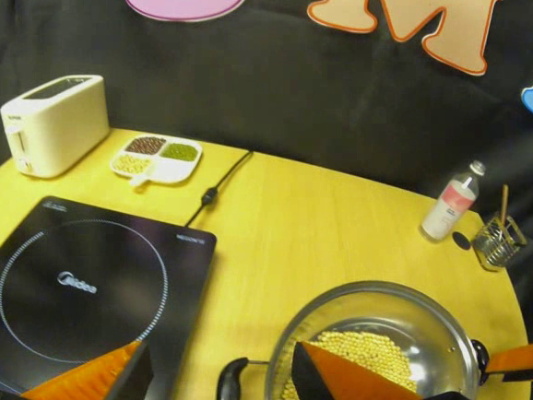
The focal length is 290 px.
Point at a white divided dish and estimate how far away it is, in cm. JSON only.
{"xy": [156, 158], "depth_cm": 52.8}
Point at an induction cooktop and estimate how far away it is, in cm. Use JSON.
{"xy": [76, 302], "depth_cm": 25.8}
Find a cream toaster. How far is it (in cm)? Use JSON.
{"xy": [53, 124], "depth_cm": 40.3}
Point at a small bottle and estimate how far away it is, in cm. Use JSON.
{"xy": [451, 204], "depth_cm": 39.3}
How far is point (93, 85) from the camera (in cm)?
46.9
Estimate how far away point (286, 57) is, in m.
0.435
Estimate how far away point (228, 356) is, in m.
0.291
